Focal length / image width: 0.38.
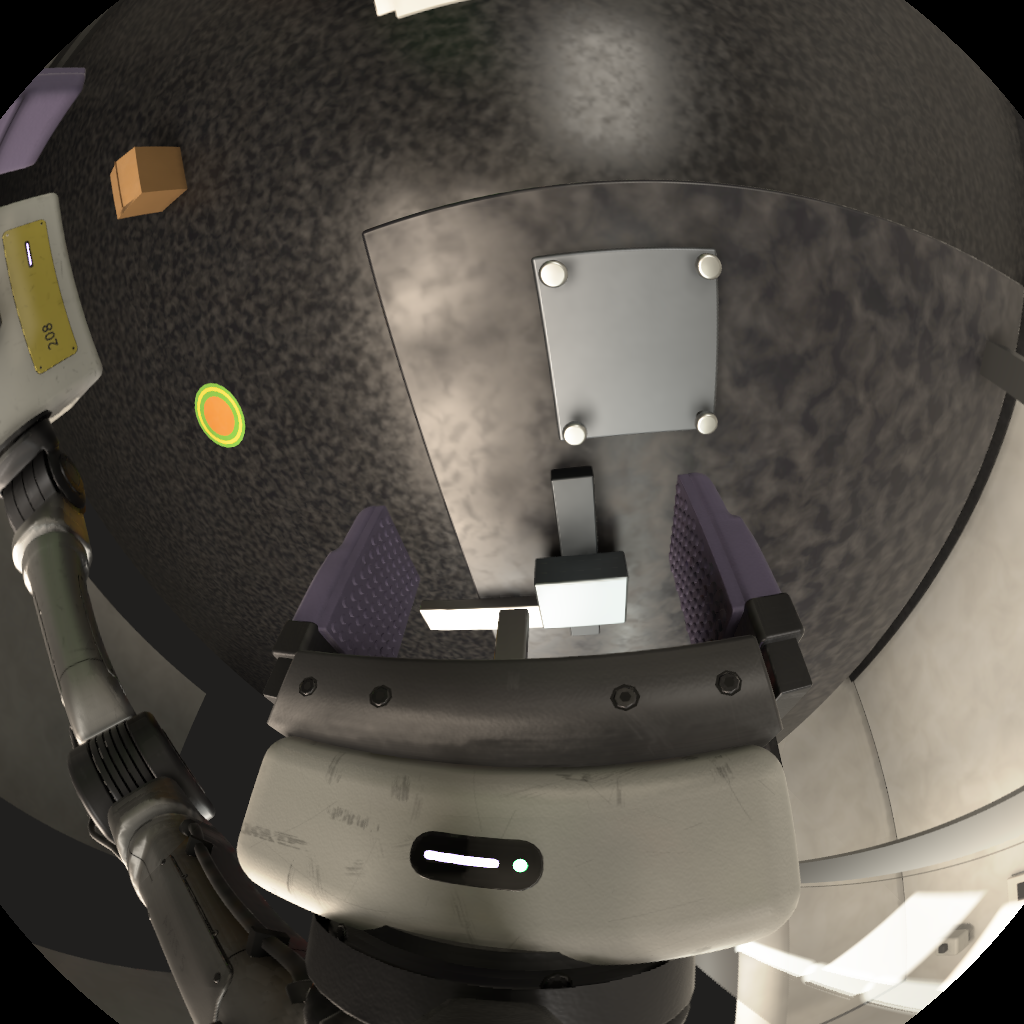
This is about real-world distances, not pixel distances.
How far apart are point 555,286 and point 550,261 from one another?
0.023 m

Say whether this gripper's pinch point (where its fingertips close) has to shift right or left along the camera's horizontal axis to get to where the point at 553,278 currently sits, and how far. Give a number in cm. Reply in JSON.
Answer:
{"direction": "right", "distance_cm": 2.9}

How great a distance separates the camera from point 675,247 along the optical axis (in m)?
0.280

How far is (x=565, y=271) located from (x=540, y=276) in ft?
0.073

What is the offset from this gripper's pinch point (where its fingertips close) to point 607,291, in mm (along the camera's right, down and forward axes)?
(82, -213, 184)

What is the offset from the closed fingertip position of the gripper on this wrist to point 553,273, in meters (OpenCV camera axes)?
(0.029, -0.213, 0.161)

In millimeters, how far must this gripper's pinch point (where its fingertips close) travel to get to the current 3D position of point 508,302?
298

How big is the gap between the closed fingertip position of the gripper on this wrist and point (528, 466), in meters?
0.334

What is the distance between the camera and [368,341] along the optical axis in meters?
1.274

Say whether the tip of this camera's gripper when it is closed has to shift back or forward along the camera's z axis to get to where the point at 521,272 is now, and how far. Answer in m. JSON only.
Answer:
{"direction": "forward", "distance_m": 0.190}

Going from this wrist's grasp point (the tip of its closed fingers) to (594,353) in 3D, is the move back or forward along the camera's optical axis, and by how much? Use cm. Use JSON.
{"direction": "forward", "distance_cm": 22.5}

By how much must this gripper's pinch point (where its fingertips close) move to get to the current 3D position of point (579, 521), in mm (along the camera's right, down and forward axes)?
(76, 4, 343)

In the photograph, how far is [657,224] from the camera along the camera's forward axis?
10.85 inches

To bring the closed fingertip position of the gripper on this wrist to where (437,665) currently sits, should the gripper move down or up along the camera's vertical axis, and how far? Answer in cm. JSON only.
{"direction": "down", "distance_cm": 2.1}

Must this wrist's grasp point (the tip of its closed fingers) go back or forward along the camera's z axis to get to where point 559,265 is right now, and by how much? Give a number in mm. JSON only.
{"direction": "forward", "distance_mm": 156}

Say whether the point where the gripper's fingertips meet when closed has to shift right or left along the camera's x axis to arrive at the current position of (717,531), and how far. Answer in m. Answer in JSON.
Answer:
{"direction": "right", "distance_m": 0.045}

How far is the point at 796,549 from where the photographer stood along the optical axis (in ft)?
1.667

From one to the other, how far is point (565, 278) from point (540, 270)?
0.023 metres

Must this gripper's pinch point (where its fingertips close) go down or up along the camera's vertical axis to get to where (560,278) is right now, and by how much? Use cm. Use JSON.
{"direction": "up", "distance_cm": 21.0}

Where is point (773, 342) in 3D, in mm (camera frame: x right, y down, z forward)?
(284, -184, 328)
